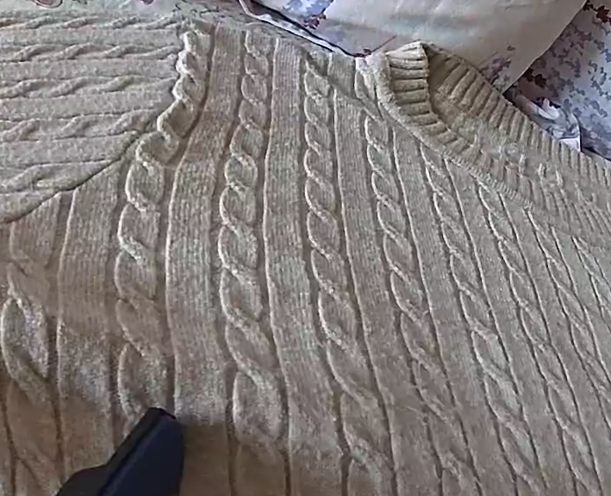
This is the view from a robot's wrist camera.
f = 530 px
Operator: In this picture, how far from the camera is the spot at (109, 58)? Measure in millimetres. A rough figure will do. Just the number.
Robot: 197
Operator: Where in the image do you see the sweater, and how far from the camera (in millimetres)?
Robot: (323, 308), 155 millimeters
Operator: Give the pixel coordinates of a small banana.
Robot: Not in this picture.
